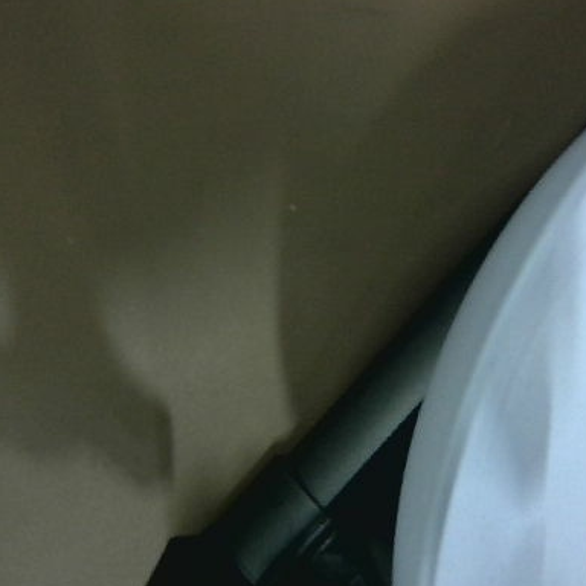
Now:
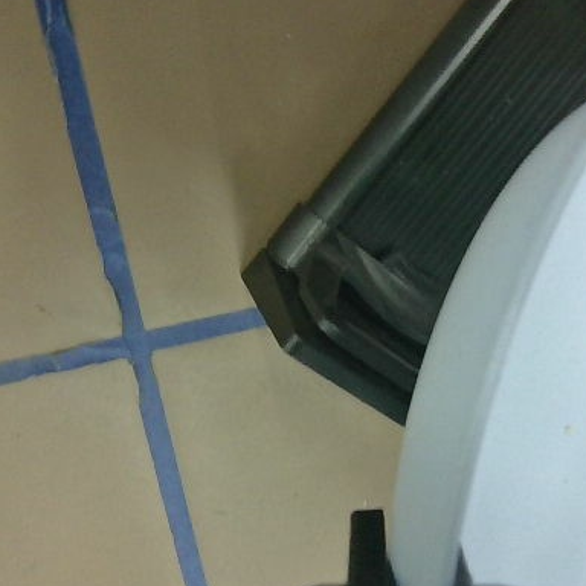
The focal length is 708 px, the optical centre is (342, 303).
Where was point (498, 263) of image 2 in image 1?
moved
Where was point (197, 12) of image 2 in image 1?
[140, 177]
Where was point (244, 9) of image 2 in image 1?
[225, 173]
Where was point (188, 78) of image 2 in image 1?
[114, 285]
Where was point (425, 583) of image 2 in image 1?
moved
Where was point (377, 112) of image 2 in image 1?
[412, 321]
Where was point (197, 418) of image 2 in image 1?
out of view
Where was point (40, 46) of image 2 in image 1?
out of view
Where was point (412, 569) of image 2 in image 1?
moved
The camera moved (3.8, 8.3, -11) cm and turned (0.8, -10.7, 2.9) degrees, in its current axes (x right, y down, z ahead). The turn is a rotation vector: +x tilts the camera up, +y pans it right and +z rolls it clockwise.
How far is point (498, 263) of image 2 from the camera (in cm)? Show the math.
Match in image 1: it moved, so can't triangulate
Depth ≈ 12.4 cm
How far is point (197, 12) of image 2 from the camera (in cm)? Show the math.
Match in image 1: (140, 177)
Lens distortion: small
Without the rotation = (140, 177) rotated by (-0.8, 10.7, -2.9) degrees = (272, 198)
Parallax in y = 198 - 12 = 186 px
Pixels from centre = 198 - 303 = -105 px
Depth = (focal length × move down - pixels from centre × move ahead) / parallax = (708 × 8.3 - (-105) × (-11)) / 186 = (5876.4 - 1155) / 186 = 4721.4 / 186 = 25.4 cm
